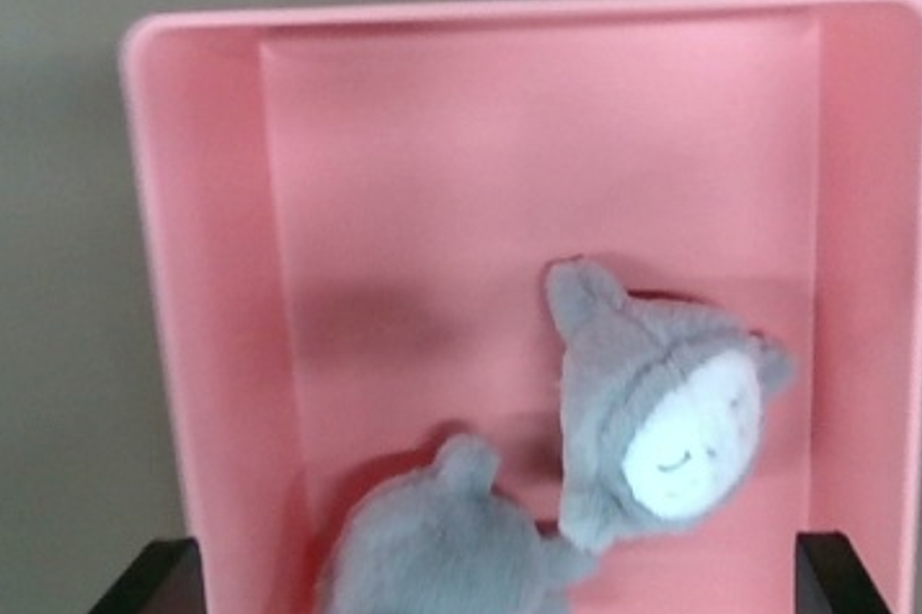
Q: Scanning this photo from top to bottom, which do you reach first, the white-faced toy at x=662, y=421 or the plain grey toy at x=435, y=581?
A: the white-faced toy
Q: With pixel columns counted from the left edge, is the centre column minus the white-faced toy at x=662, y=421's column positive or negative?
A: negative
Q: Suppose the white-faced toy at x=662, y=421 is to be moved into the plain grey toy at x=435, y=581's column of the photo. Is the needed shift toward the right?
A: no
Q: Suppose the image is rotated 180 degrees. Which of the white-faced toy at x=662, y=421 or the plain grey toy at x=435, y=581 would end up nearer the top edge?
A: the plain grey toy
